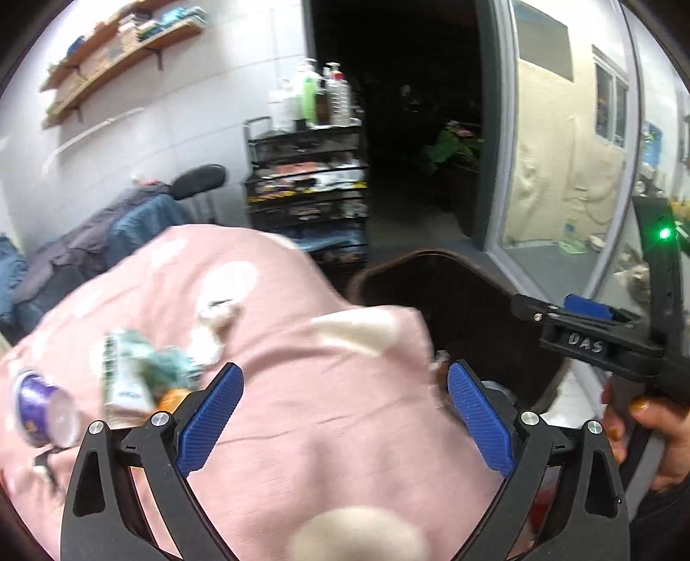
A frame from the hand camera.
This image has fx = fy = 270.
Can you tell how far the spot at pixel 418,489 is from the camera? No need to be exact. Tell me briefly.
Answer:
Somewhere near 116 mm.
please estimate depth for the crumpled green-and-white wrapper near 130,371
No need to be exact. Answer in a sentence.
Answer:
The depth is 175 mm.
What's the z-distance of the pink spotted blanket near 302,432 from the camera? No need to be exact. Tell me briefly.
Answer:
Depth: 148 mm.
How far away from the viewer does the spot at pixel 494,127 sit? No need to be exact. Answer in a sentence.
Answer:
It's 1102 mm away.
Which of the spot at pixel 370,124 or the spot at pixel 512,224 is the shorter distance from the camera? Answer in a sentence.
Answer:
The spot at pixel 512,224 is nearer the lens.
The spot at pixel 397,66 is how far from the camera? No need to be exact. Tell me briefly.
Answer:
About 1979 mm.
